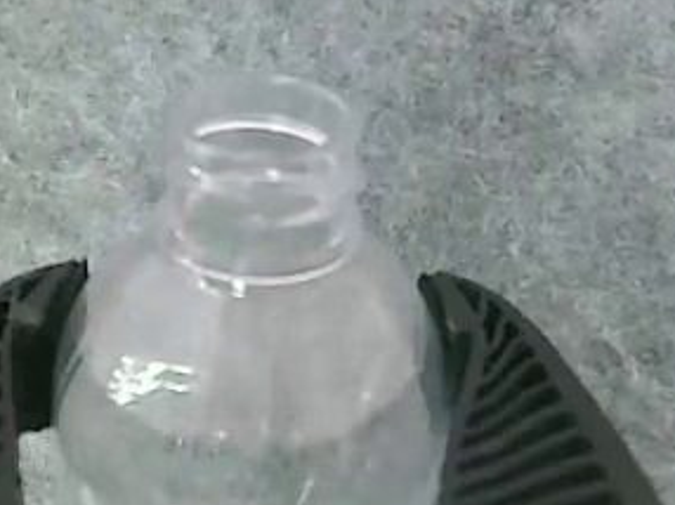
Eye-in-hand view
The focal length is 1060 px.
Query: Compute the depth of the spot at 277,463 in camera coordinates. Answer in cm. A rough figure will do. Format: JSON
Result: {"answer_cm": 13}
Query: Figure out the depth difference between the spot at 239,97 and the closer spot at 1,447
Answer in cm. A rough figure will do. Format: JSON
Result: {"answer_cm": 13}
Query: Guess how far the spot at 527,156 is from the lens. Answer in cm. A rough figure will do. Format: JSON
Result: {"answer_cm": 23}
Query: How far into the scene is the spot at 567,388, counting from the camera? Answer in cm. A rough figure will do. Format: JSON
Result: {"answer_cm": 11}
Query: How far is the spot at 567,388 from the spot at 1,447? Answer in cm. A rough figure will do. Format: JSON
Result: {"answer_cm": 6}
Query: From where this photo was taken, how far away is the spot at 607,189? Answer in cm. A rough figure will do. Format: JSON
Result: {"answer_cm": 23}
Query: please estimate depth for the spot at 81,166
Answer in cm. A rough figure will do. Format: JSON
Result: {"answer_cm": 22}
